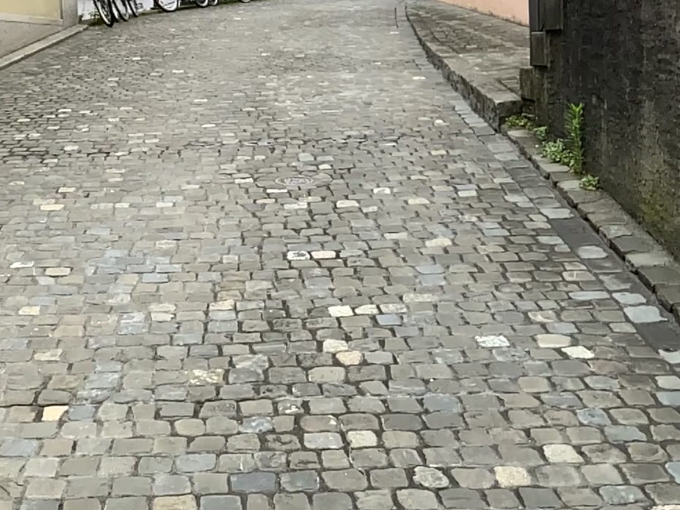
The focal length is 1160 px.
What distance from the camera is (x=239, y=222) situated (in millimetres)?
4903

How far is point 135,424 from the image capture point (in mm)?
3135

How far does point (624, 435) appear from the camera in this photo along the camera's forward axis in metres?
3.16

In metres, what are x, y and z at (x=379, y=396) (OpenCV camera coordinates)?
(0.11, 0.40, 3.34)

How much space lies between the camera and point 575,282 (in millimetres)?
4253

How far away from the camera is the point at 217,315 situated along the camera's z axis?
391cm

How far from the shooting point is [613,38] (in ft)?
15.9

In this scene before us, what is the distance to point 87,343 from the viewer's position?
367cm

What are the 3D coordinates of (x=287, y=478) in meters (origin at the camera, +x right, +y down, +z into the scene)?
(-0.13, 0.54, 2.88)

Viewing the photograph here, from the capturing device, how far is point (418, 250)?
4.59 m

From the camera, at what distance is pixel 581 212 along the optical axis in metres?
5.05
